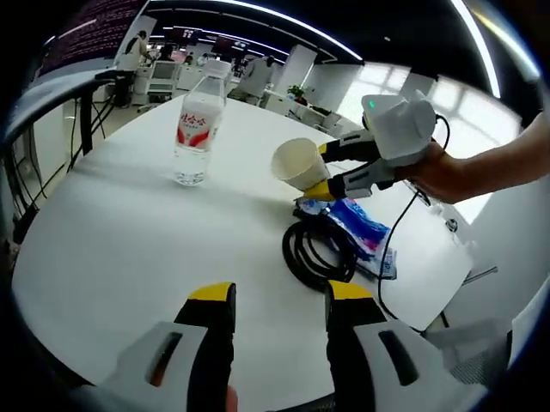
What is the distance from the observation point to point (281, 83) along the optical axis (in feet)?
16.362

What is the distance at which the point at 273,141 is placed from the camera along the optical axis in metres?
0.553

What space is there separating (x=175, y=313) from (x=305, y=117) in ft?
12.652

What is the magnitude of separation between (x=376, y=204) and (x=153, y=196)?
0.567m

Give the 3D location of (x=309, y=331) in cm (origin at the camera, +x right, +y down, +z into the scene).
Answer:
(3.1, 13.3, 15.3)

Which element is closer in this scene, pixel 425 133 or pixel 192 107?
pixel 425 133

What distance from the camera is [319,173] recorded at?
23.0cm

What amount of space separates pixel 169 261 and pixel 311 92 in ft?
22.437

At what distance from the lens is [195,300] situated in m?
0.081

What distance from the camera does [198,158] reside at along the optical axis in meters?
0.218

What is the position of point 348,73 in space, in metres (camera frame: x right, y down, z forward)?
(1.974, -3.795, 3.958)

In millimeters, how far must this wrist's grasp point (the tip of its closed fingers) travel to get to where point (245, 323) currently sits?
68

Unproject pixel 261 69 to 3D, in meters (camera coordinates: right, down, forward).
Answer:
(-0.287, -2.093, 2.220)

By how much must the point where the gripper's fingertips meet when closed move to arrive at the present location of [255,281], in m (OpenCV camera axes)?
(-0.023, 0.032, 0.054)

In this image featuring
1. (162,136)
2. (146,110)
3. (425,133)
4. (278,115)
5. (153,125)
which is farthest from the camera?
(146,110)

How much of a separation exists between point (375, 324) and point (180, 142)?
25.5 centimetres

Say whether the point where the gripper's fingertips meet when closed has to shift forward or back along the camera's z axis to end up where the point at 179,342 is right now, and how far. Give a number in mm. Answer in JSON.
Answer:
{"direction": "back", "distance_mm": 78}

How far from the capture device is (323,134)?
3.596 ft

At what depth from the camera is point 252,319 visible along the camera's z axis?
0.144 m

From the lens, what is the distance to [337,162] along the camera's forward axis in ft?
2.196

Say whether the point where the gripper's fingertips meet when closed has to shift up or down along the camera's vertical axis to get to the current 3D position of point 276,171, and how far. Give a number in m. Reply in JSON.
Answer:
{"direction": "up", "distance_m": 0.096}

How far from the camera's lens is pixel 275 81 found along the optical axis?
16.466 ft

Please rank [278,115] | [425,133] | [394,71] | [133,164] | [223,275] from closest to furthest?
1. [425,133]
2. [223,275]
3. [133,164]
4. [278,115]
5. [394,71]

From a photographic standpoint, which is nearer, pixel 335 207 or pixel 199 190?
pixel 199 190

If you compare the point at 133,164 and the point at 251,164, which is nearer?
the point at 133,164

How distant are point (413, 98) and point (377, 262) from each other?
257 mm

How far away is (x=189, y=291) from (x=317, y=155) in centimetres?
20.6
